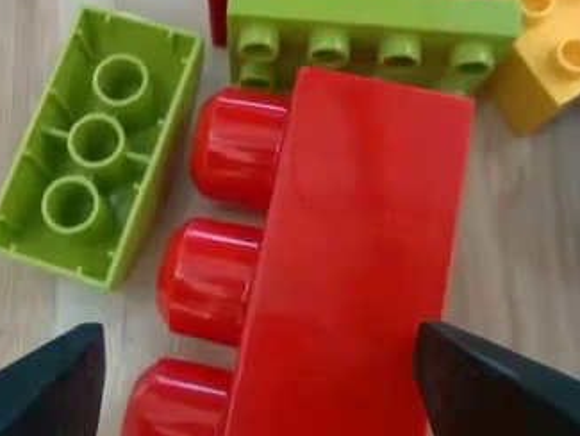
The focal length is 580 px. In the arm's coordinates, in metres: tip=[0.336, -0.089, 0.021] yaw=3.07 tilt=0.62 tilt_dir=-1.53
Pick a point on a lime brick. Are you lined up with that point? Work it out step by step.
Lime brick: pixel (93, 149)
Going straight down, the gripper lands at: (269, 352)
Gap right in the image ≈ -0.041 m
Gap up in the image ≈ 0.049 m
Image right, in the arm's axes = (cos(yaw), sin(yaw)) = (cos(3.07), sin(3.07)) = (-0.997, 0.072)
Image up, in the arm's axes = (-sin(yaw), cos(yaw)) = (-0.072, -0.997)
Move = gap right × image right + gap up × image up = -0.041 × (-0.997, 0.072) + 0.049 × (-0.072, -0.997) = (0.037, -0.052) m
Goal = tip + move = (0.336, -0.089) + (0.037, -0.052) = (0.373, -0.141) m
Distance to move = √(0.037² + (-0.052)²) = 0.064 m
Lined up (within 0.02 m)? 0.064 ≥ 0.02, so no
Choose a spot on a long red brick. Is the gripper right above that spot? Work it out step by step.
Long red brick: pixel (329, 317)
Going straight down, the gripper lands at: (269, 352)
Gap right in the image ≈ 0.012 m
Gap up in the image ≈ 0.007 m
Image right, in the arm's axes = (cos(yaw), sin(yaw)) = (cos(3.07), sin(3.07)) = (-0.997, 0.072)
Image up, in the arm's axes = (-sin(yaw), cos(yaw)) = (-0.072, -0.997)
Move = gap right × image right + gap up × image up = 0.012 × (-0.997, 0.072) + 0.007 × (-0.072, -0.997) = (-0.012, -0.006) m
Goal = tip + move = (0.336, -0.089) + (-0.012, -0.006) = (0.324, -0.095) m
Distance to move = √((-0.012)² + (-0.006)²) = 0.013 m
Lined up (within 0.02 m)? 0.013 < 0.02, so yes
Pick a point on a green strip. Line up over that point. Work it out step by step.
Green strip: pixel (373, 33)
Going straight down, the gripper lands at: (269, 352)
Gap right in the image ≈ 0.025 m
Gap up in the image ≈ 0.070 m
Image right, in the arm's axes = (cos(yaw), sin(yaw)) = (cos(3.07), sin(3.07)) = (-0.997, 0.072)
Image up, in the arm's axes = (-sin(yaw), cos(yaw)) = (-0.072, -0.997)
Move = gap right × image right + gap up × image up = 0.025 × (-0.997, 0.072) + 0.070 × (-0.072, -0.997) = (-0.030, -0.068) m
Goal = tip + move = (0.336, -0.089) + (-0.030, -0.068) = (0.306, -0.157) m
Distance to move = √((-0.030)² + (-0.068)²) = 0.074 m
Lined up before the move (within 0.02 m)? 0.074 ≥ 0.02, so no
